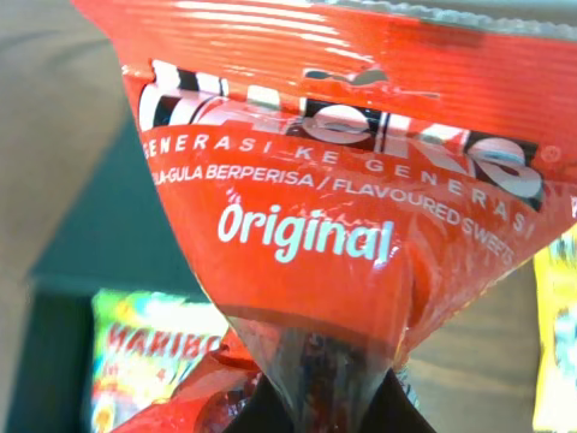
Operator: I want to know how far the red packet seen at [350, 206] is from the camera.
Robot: 10.1cm.
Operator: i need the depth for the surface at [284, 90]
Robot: 13.2cm.
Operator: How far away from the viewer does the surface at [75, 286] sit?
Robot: 29.3cm.
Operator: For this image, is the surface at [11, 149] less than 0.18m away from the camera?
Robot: No.
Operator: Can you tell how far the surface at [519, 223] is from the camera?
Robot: 11.1cm.
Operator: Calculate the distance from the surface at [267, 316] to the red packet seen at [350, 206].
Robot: 3.5cm.
